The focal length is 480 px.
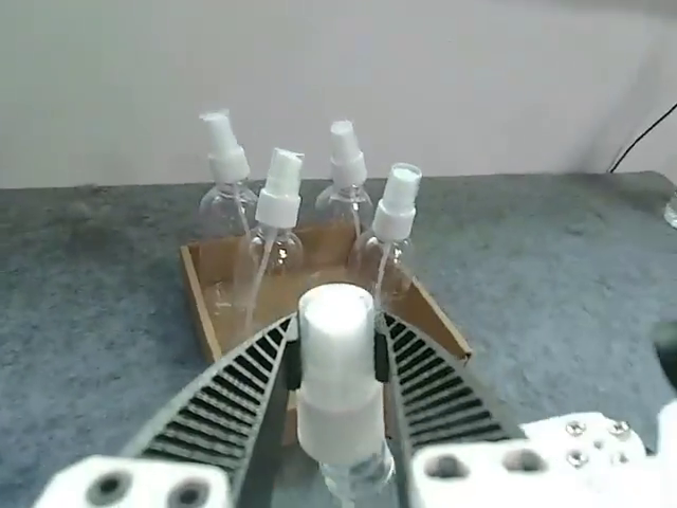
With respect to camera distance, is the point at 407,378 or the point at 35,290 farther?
the point at 35,290

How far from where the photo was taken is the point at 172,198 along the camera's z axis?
44.0cm

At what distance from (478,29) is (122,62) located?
1.072ft

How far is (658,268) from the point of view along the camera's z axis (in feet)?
1.51

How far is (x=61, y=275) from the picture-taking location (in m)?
0.34

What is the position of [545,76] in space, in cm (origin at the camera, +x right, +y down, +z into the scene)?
(22.2, -19.1, 51.6)

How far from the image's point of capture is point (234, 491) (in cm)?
7.6

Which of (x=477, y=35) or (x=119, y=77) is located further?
(x=477, y=35)

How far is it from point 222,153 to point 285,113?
16.4cm

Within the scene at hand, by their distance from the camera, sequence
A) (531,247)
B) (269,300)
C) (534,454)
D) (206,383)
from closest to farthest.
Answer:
(534,454)
(206,383)
(269,300)
(531,247)

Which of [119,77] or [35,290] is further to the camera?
[119,77]

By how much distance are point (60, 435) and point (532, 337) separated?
0.32 metres

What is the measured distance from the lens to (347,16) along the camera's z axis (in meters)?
0.42

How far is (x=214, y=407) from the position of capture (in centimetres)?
9.5

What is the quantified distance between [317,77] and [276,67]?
0.132ft

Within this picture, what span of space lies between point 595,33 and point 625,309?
0.29 metres

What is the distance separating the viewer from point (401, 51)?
0.46 metres

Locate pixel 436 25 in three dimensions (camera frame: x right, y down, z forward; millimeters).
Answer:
(92, -215, 450)

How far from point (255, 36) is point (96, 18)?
12.4 cm

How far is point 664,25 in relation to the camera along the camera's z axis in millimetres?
512

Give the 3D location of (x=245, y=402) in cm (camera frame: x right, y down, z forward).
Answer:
(-1.9, 3.0, 9.7)

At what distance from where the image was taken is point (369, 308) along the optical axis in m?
0.13

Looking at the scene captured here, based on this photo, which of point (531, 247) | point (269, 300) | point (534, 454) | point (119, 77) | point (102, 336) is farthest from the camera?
point (531, 247)
